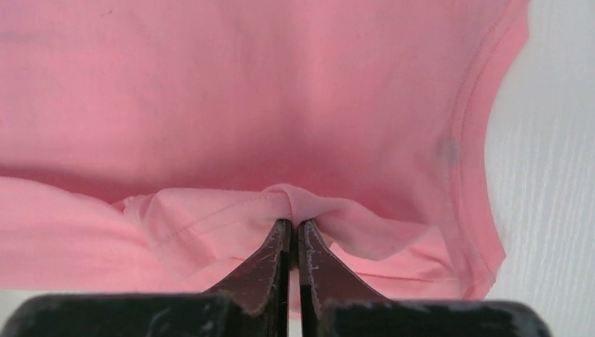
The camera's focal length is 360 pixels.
Q: From this vantage point, how far off is pixel (x=530, y=19), in mm? A rough figure will do.
A: 206 millimeters
Q: What's the spatial distance between pixel (x=458, y=117) and pixel (x=530, y=19), in mm? A rough figure will do.
A: 68 millimeters
Q: Are the camera and pixel (x=461, y=39) more than 100 millimeters apart?
A: Yep
